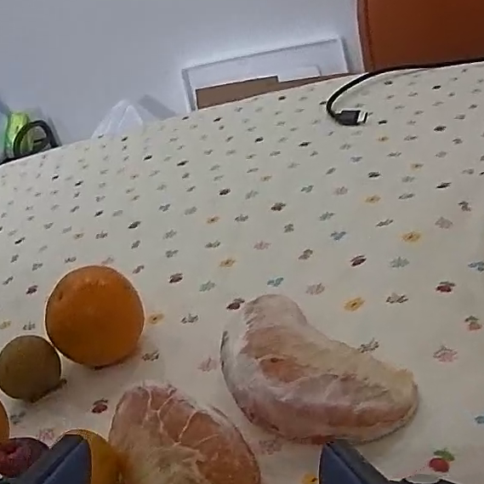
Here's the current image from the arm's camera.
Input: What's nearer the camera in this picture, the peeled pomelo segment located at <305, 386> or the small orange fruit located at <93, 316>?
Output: The peeled pomelo segment.
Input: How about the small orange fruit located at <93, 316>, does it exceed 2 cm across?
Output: Yes.
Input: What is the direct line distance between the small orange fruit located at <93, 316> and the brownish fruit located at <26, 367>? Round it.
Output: ~3 cm.
